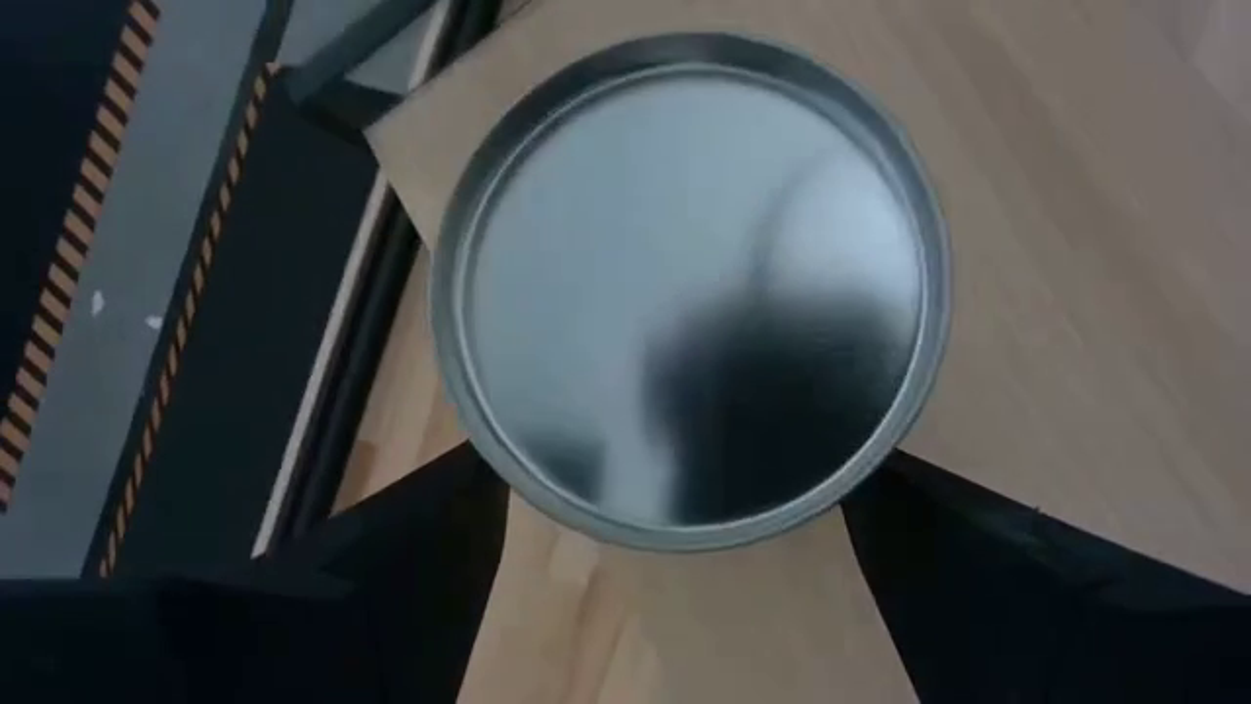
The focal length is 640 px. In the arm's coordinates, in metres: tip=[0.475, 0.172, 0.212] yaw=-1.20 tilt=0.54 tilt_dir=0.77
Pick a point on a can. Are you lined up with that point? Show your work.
Can: pixel (685, 274)
Spot straight below the gripper: (688, 468)
Offset right in the picture ~ 0.004 m
Offset up in the picture ~ 0.025 m
Picture right, in the arm's axes = (cos(yaw), sin(yaw)) = (cos(-1.20), sin(-1.20)) = (0.362, -0.932)
Picture up, in the arm's axes = (-sin(yaw), cos(yaw)) = (0.932, 0.362)
Move = offset right * picture right + offset up * picture up = 0.004 * (0.362, -0.932) + 0.025 * (0.932, 0.362) = (0.025, 0.005) m
Target = tip + move = (0.475, 0.172) + (0.025, 0.005) = (0.500, 0.177) m
Length of the move = sqrt(0.025**2 + 0.005**2) = 0.025 m
Lined up (within 0.02 m)? 0.025 >= 0.02, so no
